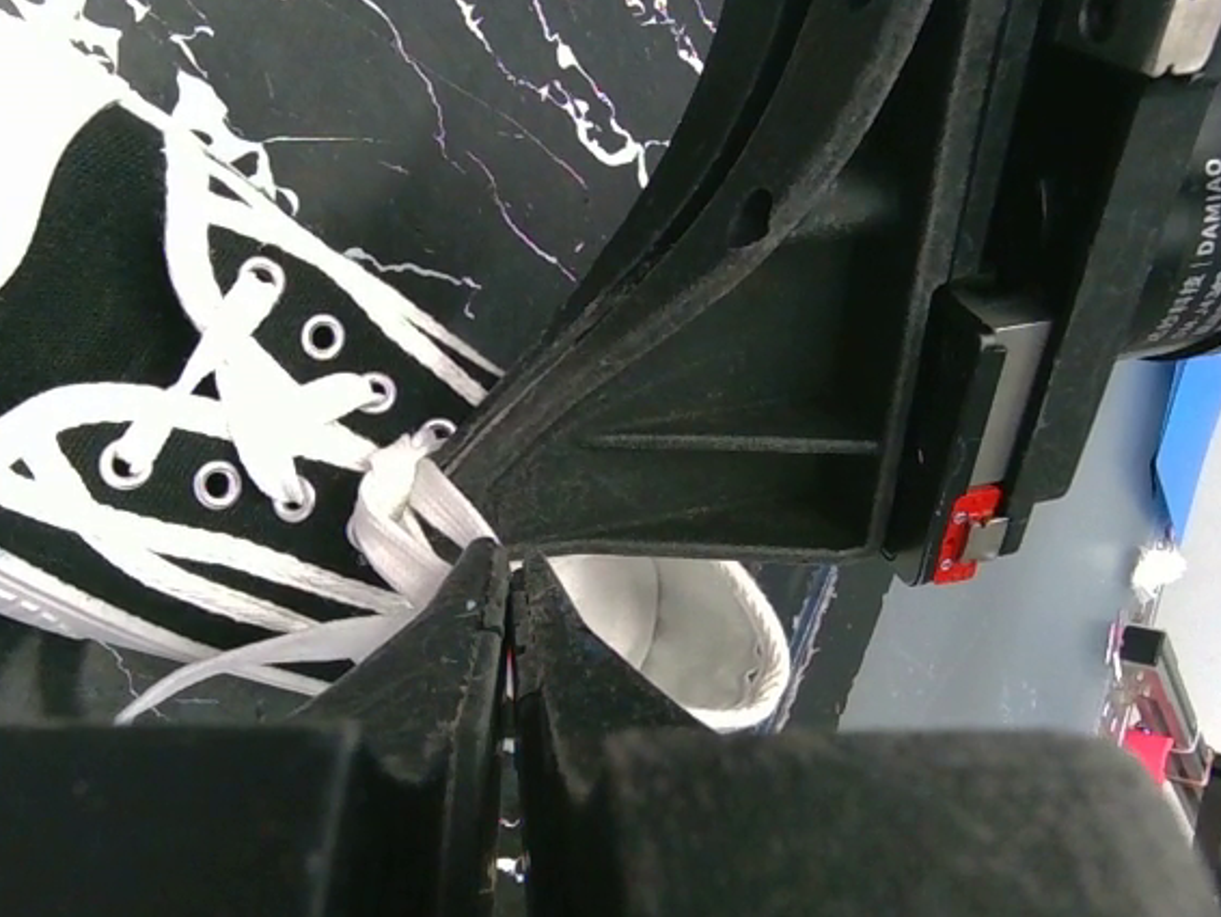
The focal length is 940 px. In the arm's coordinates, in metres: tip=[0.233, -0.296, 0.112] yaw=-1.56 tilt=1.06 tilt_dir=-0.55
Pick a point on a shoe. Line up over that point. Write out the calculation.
Shoe: at (1, 320)
Going straight down, the gripper lands at: (225, 506)
Error right in the image ≈ -0.058 m
Error up in the image ≈ 0.038 m
Image right, in the arm's axes = (cos(yaw), sin(yaw)) = (cos(-1.56), sin(-1.56)) = (0.011, -1.000)
Image up, in the arm's axes = (-sin(yaw), cos(yaw)) = (1.000, 0.011)
Move = error right × image right + error up × image up = -0.058 × (0.011, -1.000) + 0.038 × (1.000, 0.011) = (0.037, 0.058) m
Target = tip + move = (0.233, -0.296) + (0.037, 0.058) = (0.270, -0.238) m
Length of the move = √(0.037² + 0.058²) = 0.069 m
Lined up to begin with (within 0.02 m)? 0.069 ≥ 0.02, so no
